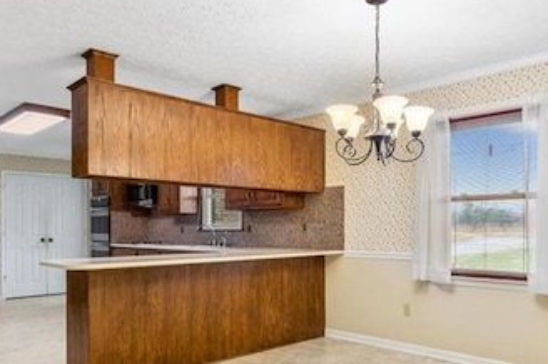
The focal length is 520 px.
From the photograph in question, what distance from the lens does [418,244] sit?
4309mm

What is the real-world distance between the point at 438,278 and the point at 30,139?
582 cm

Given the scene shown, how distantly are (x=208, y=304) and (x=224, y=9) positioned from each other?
7.86 feet

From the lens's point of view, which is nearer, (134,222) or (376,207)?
(376,207)

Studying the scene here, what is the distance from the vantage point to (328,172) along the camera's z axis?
539cm

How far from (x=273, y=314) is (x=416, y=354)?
136 cm

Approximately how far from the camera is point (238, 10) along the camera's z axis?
3.14m

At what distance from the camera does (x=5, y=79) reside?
459 centimetres

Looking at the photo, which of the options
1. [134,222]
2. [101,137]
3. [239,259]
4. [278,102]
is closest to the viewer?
[101,137]

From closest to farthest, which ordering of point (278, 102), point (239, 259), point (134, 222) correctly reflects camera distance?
point (239, 259) < point (278, 102) < point (134, 222)

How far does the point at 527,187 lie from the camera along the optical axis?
382cm

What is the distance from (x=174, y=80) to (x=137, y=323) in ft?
6.69

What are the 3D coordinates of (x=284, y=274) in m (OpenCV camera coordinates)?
(0.12, 0.91, 4.98)

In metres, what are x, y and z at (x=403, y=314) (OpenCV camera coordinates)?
(1.18, 1.20, 4.53)

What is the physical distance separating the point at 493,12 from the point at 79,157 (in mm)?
2882

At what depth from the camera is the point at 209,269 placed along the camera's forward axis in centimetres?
442

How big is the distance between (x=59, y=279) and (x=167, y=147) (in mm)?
5842

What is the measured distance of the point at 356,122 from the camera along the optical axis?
3091mm

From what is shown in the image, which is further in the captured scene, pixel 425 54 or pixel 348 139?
pixel 425 54

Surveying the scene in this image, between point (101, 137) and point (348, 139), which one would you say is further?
point (101, 137)

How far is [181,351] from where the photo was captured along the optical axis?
13.5 ft

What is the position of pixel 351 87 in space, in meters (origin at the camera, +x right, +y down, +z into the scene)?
(0.72, -0.84, 4.74)

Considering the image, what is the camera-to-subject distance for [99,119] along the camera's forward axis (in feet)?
12.4
